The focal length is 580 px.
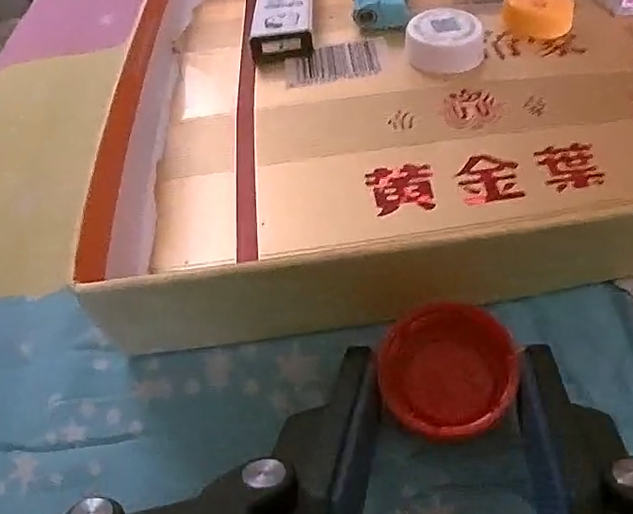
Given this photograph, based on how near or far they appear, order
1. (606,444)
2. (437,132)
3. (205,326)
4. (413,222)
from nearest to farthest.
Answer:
1. (606,444)
2. (205,326)
3. (413,222)
4. (437,132)

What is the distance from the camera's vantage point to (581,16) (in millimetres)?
219

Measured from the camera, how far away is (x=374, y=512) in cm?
12.0

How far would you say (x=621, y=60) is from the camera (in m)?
0.20

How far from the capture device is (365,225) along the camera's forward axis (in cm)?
16.6

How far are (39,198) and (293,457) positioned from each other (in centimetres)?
14.5

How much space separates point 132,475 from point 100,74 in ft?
0.56

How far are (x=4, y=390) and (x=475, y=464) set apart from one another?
12.7cm

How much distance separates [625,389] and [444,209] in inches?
2.87

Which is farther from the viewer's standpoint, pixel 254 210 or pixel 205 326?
pixel 254 210

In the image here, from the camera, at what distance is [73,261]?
0.13 meters

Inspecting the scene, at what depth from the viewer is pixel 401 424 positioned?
0.12 m

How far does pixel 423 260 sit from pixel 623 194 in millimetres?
83

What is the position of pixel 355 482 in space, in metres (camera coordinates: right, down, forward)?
(0.005, 0.037, 0.091)

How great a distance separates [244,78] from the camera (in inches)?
8.35

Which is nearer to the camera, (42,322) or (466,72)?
(42,322)

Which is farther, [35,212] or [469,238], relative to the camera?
[35,212]

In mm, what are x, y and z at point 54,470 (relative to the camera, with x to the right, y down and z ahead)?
(-70, 54, 131)

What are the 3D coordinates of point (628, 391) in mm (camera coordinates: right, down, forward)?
(76, 35, 127)

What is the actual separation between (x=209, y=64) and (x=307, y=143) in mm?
66

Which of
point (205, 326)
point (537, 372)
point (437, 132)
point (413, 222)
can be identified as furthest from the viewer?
point (437, 132)

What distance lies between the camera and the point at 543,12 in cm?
20.3

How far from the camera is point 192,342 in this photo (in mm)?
144
